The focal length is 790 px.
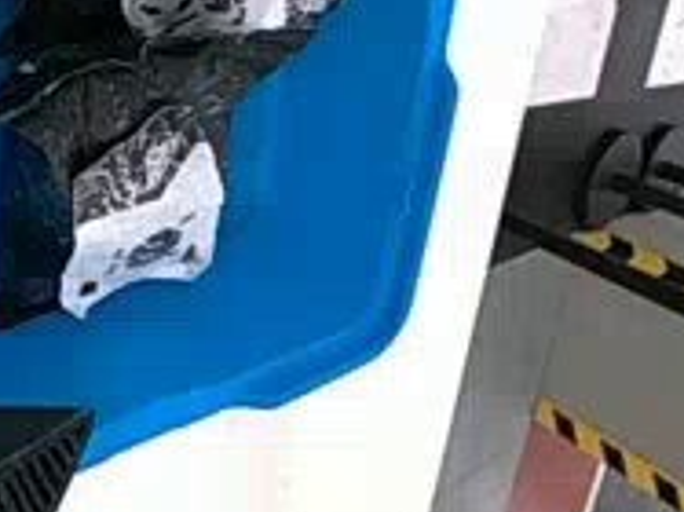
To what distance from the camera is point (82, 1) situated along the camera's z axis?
20.6cm

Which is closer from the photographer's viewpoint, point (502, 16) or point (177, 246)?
point (177, 246)

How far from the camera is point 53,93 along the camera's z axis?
0.618ft

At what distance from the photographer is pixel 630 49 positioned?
7.282ft

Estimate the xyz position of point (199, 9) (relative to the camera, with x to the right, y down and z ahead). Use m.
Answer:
(-0.041, -0.071, 0.223)

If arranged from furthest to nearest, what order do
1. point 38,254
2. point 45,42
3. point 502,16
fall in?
point 502,16 > point 38,254 > point 45,42

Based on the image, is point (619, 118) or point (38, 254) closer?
point (38, 254)

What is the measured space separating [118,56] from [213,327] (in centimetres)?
12.6

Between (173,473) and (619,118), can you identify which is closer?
(173,473)

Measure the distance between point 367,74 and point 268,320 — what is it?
4.05 inches

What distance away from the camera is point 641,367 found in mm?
2442

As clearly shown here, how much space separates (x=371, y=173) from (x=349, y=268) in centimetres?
4.2

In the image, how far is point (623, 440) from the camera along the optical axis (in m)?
2.54

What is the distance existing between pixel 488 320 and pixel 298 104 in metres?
2.00

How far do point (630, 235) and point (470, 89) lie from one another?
7.393ft

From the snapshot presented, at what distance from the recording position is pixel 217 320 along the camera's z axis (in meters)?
0.31

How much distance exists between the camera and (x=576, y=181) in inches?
91.08

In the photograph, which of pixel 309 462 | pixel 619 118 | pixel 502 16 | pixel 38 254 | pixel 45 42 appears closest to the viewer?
pixel 45 42

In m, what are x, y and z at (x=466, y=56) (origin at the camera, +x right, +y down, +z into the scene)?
(0.066, -0.106, 0.413)

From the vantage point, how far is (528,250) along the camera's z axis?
2.26 meters

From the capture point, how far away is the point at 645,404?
96.65 inches

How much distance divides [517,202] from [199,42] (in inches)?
77.57

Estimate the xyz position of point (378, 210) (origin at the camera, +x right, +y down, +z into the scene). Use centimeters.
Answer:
(1.5, -1.8, 31.4)
